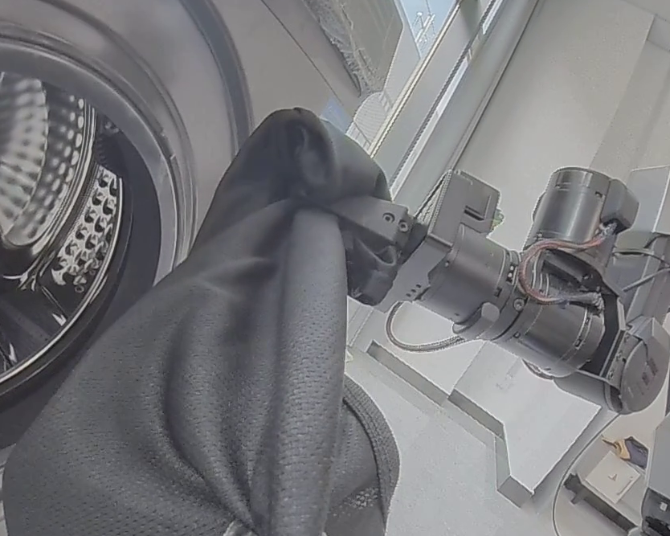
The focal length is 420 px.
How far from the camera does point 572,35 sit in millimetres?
2138

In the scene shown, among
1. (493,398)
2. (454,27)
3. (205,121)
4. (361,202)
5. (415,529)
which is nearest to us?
(361,202)

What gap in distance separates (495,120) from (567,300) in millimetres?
2288

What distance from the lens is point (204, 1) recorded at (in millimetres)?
222

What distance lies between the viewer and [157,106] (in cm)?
24.1

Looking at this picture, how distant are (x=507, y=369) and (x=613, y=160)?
133.0 cm

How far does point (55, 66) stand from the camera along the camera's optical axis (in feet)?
0.555

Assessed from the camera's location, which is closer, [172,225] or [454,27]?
[172,225]

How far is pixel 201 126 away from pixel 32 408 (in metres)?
0.287

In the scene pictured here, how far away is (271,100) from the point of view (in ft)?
1.056

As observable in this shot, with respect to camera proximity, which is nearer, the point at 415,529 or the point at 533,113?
the point at 415,529

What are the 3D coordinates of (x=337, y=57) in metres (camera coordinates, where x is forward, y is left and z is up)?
(0.358, -0.006, 0.189)

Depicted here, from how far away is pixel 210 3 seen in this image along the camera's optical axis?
226 millimetres

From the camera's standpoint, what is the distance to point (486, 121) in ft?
7.396

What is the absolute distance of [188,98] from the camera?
0.853ft

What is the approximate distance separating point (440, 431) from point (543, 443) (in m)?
0.500

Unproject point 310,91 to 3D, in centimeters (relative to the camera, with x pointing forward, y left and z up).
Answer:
(35.9, 1.9, 15.7)

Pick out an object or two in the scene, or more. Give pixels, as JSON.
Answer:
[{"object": "garment", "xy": [202, 438]}]
